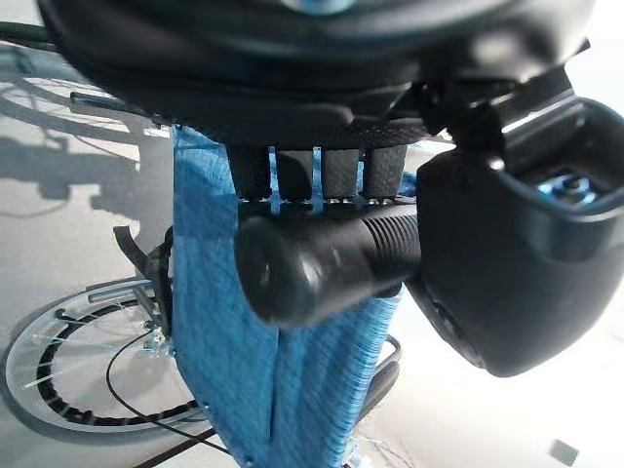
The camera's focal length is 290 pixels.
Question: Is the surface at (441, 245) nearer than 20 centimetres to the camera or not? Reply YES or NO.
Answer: YES

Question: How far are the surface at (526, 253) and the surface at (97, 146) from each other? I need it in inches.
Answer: About 33.0 inches, straight-line.

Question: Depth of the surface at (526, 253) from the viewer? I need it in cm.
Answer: It's about 6.4 centimetres away.

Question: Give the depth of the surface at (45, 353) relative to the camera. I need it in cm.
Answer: Around 65.6 centimetres.

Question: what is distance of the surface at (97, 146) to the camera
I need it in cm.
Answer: Close to 65.5 centimetres.

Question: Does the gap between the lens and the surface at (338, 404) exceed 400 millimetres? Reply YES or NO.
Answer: NO

